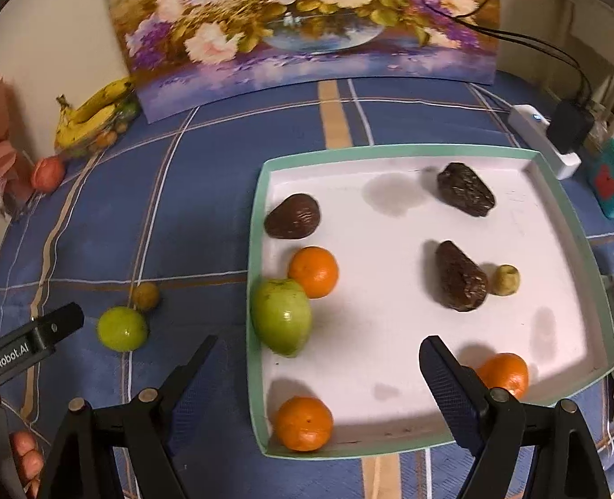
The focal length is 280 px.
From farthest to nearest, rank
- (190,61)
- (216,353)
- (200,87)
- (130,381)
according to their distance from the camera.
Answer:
(200,87), (190,61), (130,381), (216,353)

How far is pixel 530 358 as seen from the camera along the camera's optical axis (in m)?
0.143

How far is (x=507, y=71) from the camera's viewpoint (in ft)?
1.150

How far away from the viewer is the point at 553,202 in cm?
18.9

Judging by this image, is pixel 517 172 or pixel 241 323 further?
pixel 517 172

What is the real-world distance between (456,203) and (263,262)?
166 millimetres

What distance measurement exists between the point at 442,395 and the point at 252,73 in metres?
0.421

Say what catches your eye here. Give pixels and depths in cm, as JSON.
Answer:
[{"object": "teal-rimmed tray", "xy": [254, 307], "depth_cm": 16.1}]

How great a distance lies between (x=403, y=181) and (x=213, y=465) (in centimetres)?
28.1

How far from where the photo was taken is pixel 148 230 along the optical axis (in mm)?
254

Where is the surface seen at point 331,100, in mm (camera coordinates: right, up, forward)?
(29, 188, 310)

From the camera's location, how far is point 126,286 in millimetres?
228

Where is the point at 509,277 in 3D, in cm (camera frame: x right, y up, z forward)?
(14.4, -1.8, 15.6)

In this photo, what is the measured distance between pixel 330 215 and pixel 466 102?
10.82 inches

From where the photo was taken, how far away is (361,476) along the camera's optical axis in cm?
13.1

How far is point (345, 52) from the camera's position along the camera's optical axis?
1.024 ft

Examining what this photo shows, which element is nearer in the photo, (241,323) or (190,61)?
(241,323)

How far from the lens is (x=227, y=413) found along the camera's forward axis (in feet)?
0.538
